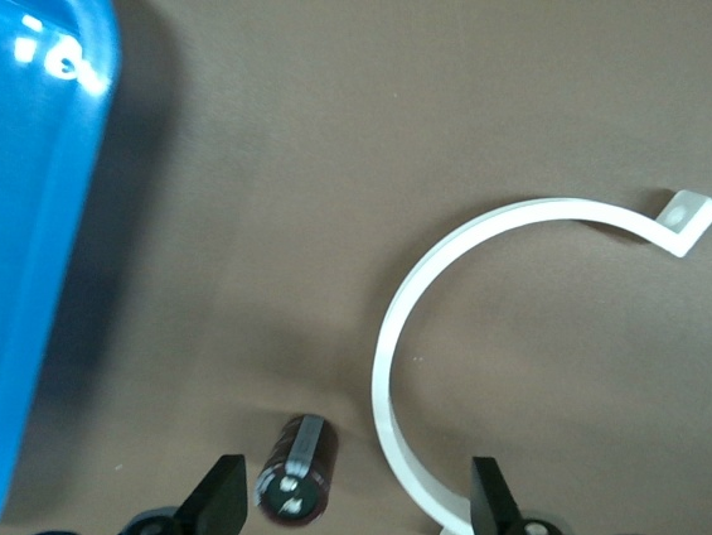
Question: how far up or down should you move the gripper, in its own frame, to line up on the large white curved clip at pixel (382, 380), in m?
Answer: It's 0.028 m up in the gripper's frame.

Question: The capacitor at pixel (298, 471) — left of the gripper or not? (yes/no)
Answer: Yes

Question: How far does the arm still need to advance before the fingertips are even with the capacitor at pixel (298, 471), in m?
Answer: 0.029 m in the pointing direction.

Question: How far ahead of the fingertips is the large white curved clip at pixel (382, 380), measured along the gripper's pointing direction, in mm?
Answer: Still 45 mm.

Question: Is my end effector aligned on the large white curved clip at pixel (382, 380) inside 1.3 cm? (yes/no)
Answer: No

